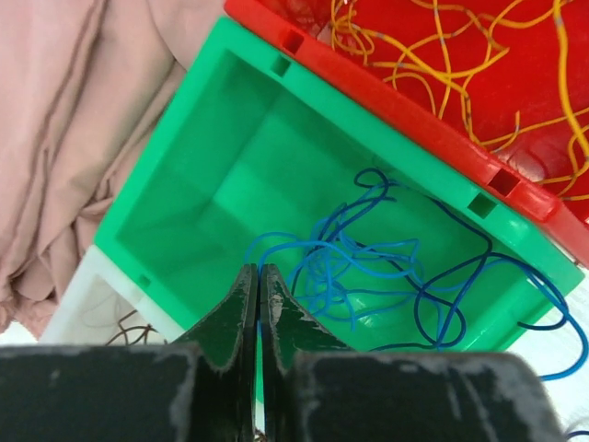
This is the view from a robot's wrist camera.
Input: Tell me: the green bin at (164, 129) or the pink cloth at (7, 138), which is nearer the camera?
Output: the green bin
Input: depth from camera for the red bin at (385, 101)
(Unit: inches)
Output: 5.6 in
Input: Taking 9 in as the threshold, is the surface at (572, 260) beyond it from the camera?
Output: no
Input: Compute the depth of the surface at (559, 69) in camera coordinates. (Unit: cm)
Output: 18.9 cm
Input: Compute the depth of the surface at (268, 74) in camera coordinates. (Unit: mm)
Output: 155 mm
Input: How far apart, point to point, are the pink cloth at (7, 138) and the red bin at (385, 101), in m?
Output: 0.206 m
